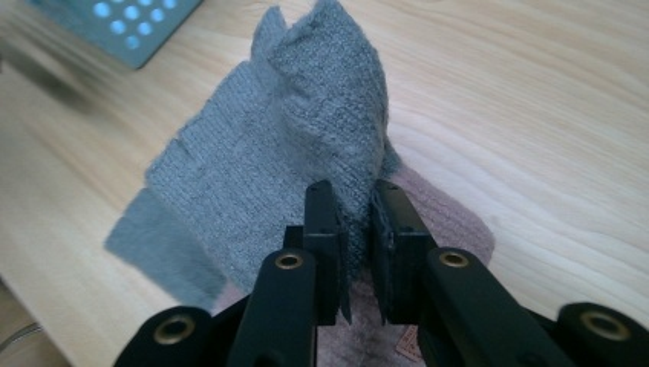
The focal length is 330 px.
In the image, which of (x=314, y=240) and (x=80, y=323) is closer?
(x=314, y=240)

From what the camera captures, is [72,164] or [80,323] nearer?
[80,323]

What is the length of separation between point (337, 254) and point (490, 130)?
0.600 feet

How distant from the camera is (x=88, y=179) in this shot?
0.818ft

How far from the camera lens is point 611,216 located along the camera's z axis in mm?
188

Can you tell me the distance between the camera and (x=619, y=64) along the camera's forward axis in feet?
0.714

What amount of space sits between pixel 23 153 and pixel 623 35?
45.5 centimetres

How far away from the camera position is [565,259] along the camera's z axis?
0.605 ft

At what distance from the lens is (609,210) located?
0.190 metres

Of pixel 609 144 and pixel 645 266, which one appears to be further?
pixel 609 144

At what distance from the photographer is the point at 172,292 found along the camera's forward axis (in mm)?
208

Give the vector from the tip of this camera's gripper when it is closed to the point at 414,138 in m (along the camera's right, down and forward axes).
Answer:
(0.051, -0.036, 0.109)

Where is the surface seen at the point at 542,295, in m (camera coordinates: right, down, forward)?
(0.119, 0.062, 0.180)

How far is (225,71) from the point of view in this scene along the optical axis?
0.263 meters

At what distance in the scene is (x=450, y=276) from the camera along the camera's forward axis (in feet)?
0.208

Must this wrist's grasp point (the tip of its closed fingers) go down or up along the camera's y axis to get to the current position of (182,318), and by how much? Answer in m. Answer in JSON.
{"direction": "down", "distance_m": 0.017}

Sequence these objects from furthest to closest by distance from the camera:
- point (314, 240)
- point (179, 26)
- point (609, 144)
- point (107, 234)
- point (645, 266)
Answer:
point (179, 26), point (107, 234), point (609, 144), point (645, 266), point (314, 240)

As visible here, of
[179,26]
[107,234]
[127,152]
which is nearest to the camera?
[107,234]

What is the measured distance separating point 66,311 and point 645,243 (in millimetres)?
350

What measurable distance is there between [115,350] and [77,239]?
84 mm

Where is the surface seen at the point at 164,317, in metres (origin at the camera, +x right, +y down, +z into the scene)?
(-0.028, 0.024, 0.058)

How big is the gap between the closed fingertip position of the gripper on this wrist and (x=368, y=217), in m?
0.016

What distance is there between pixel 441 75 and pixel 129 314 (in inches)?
10.30

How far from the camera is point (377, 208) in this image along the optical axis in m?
0.089

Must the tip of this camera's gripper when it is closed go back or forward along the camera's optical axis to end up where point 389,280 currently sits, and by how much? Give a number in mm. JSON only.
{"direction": "back", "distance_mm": 37}

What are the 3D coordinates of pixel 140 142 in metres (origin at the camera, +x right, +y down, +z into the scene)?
(-0.140, -0.031, 0.253)

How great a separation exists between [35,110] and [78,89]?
0.132 feet
